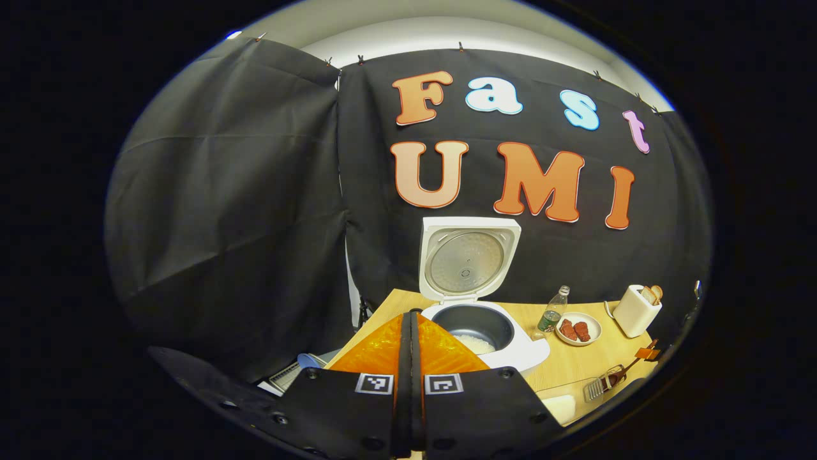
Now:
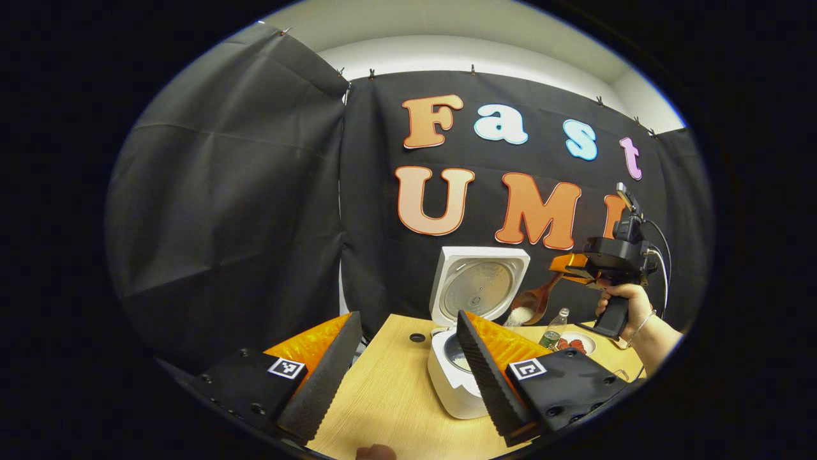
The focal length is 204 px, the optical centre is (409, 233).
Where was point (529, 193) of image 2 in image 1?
[527, 163]
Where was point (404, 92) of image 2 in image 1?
[393, 73]
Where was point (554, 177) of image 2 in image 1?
[554, 146]
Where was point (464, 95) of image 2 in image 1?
[454, 70]
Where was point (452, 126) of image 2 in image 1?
[443, 100]
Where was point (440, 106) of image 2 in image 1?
[429, 82]
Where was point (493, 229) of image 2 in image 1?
[492, 199]
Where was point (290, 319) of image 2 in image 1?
[298, 296]
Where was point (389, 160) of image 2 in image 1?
[384, 138]
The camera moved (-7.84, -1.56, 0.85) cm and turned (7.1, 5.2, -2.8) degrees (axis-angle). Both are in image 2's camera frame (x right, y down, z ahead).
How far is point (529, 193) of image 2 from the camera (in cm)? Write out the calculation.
Match in image 1: (527, 163)
Lens distortion: too large to triangulate
Estimated depth ≈ 68.2 cm
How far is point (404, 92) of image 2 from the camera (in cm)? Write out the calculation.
Match in image 1: (393, 73)
Lens distortion: too large to triangulate
Estimated depth ≈ 77.1 cm
